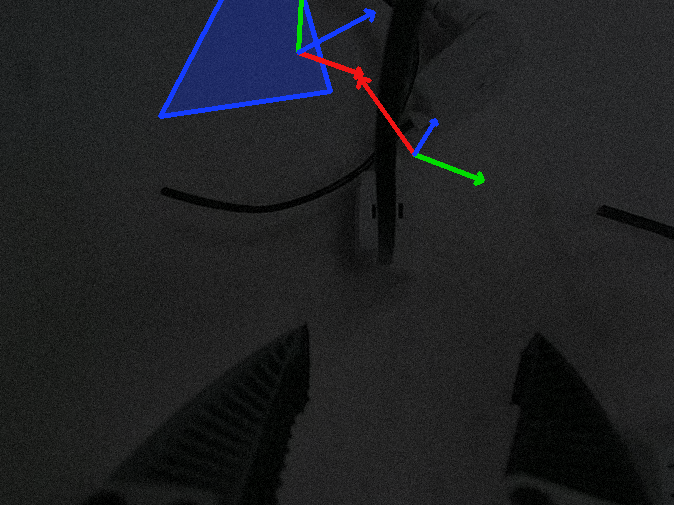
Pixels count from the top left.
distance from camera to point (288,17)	24.1 centimeters
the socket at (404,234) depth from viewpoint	21.0 centimeters
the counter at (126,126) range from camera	24.9 centimeters
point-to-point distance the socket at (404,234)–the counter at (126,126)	15.6 centimeters
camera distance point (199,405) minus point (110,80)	-15.6 centimeters
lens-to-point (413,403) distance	22.8 centimeters
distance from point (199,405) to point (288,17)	20.9 centimeters
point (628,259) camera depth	21.9 centimeters
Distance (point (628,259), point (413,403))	11.9 centimeters
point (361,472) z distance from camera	22.9 centimeters
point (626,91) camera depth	22.1 centimeters
